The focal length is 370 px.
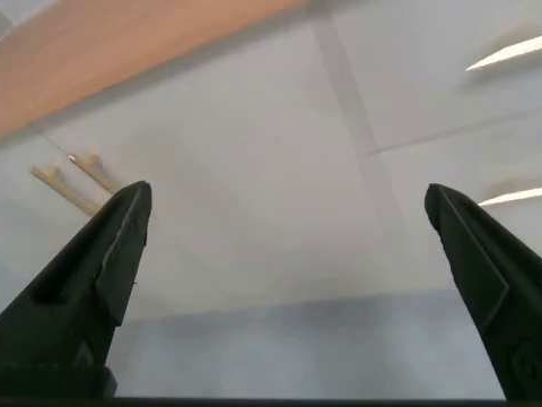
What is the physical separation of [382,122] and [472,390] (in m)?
0.614

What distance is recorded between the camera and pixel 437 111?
1.324ft

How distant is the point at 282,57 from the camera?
359 millimetres

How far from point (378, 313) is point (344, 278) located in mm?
230

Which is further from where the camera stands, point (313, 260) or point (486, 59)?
point (313, 260)

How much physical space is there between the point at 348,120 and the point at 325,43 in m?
0.101

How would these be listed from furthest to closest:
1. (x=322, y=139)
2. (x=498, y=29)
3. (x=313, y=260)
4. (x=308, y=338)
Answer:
(x=308, y=338), (x=313, y=260), (x=322, y=139), (x=498, y=29)

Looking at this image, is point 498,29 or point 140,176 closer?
point 498,29

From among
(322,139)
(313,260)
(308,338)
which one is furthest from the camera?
(308,338)

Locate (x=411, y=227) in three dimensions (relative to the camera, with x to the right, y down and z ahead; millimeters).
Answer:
(221, 38, 585)

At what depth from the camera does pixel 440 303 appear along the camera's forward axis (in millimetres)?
841

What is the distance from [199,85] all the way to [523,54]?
314 millimetres

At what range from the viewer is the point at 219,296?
0.831 meters

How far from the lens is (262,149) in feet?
1.523

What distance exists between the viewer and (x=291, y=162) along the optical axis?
480 mm

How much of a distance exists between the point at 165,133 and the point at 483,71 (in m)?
0.349

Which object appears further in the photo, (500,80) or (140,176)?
(140,176)

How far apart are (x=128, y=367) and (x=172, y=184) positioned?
2.478 ft

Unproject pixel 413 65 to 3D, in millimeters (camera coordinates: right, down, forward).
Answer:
(139, -135, 360)

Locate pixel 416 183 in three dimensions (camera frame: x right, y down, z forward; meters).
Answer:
(0.196, -0.027, 0.502)

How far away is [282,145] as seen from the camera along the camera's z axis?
456 millimetres

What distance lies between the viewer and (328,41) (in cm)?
34.5

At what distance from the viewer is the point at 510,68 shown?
1.171ft
